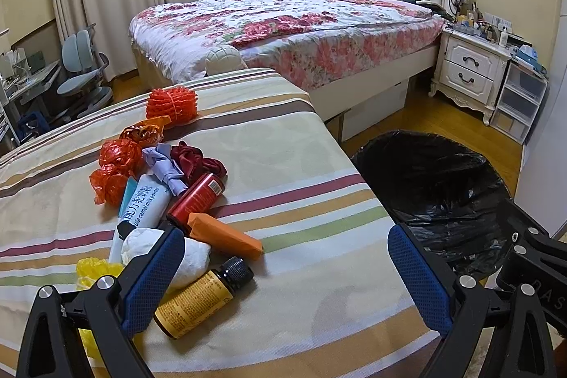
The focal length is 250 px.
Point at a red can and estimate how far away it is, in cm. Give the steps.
Location: (205, 191)
Opposite edges: (185, 191), (207, 211)
Apparent size = sqrt((207 - 185)**2 + (211 - 191)**2) = 30 px
Real size ~ 2.3 cm
Distance = focal length * real size / apparent size = 250 * 2.3 / 30 = 19.2 cm
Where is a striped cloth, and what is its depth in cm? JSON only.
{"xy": [328, 332], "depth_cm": 12.7}
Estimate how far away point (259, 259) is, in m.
0.17
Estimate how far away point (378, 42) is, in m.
0.96
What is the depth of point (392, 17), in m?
1.07
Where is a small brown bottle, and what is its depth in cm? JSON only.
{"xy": [189, 308], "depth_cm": 12.1}
